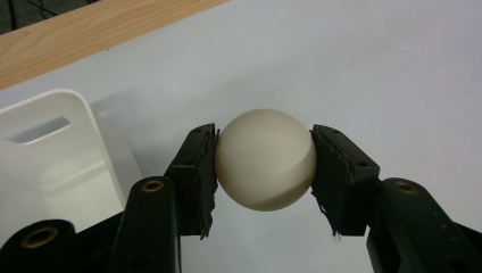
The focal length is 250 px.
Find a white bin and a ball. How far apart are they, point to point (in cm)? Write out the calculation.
White bin: pixel (71, 173), depth ≈ 23.9 cm
Ball: pixel (265, 156), depth ≈ 8.3 cm
Difference across the image ≈ 17.7 cm
Depth difference = 23.9 - 8.3 = 15.6 cm
Total distance = √(difference across the image² + depth difference²) = √(17.7² + 15.6²) = 23.6 cm
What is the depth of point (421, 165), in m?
0.265
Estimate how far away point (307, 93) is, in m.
0.285
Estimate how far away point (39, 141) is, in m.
0.199
